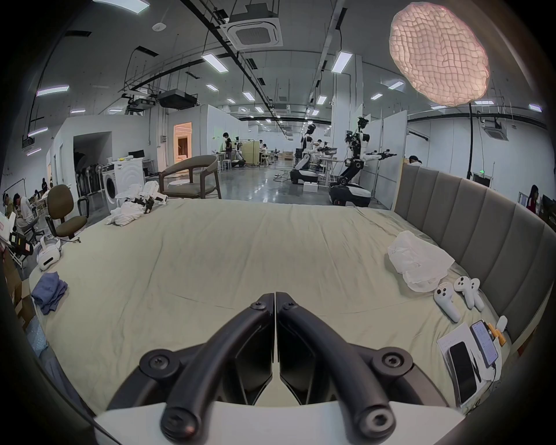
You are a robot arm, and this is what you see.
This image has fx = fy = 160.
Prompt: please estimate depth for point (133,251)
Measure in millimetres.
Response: roughly 451 mm

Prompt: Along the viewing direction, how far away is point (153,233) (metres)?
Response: roughly 0.581 m

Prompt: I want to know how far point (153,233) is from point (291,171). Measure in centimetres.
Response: roughly 384.4 cm

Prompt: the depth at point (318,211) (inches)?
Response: roughly 35.6 in

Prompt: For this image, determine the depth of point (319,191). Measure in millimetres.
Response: roughly 3513 mm

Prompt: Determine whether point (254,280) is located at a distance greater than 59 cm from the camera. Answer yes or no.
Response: no

